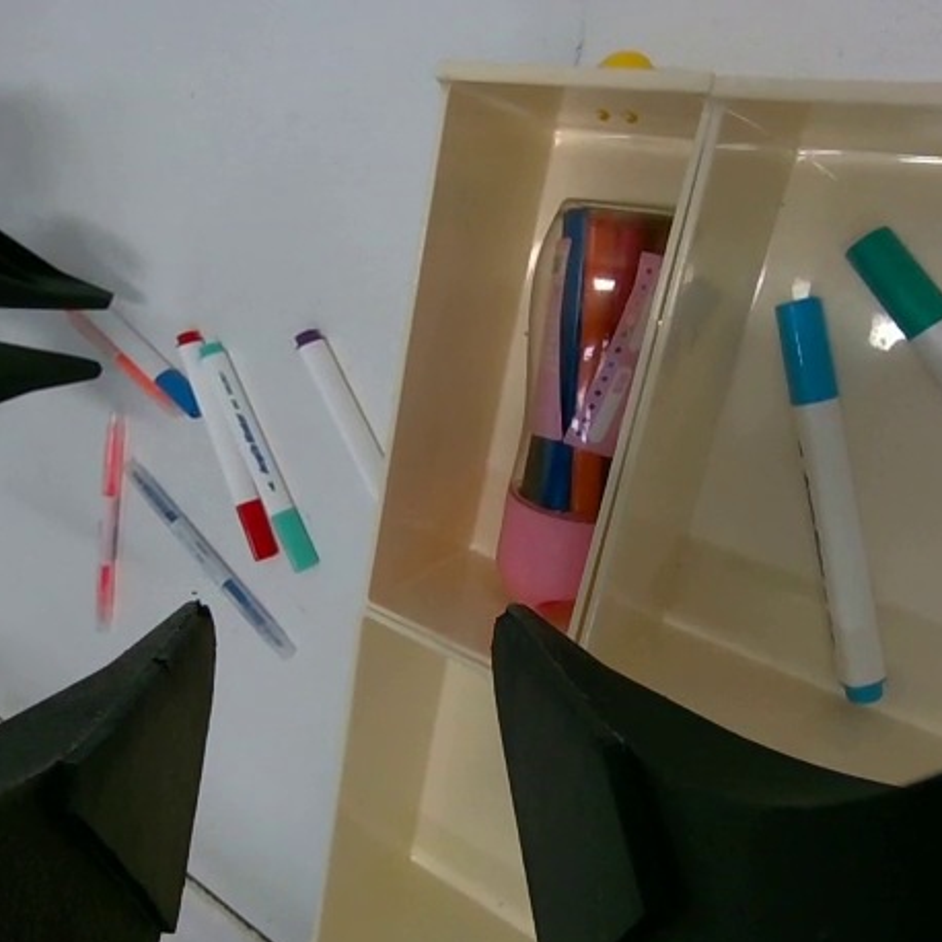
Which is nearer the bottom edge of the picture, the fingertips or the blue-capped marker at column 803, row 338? the fingertips
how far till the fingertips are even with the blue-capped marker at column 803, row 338 10.5cm
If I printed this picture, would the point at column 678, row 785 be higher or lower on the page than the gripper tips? lower
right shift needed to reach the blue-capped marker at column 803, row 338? yep
